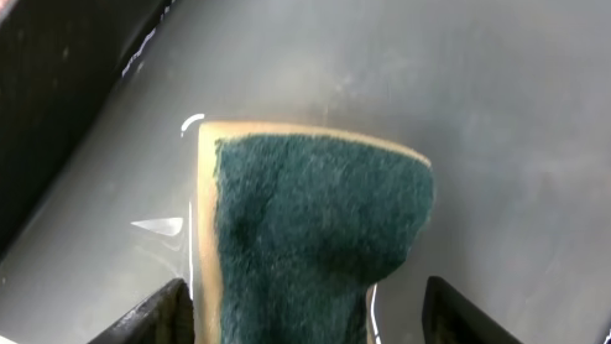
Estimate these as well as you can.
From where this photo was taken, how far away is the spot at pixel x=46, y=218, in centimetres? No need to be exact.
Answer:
10 centimetres.
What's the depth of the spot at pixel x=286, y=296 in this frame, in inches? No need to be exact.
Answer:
3 inches.
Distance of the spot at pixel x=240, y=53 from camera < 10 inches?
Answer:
Yes.
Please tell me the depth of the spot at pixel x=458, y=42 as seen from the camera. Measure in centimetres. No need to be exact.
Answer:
12 centimetres.
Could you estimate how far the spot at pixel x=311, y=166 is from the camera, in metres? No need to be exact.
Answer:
0.08 metres.
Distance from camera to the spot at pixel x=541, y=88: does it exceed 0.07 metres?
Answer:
Yes.
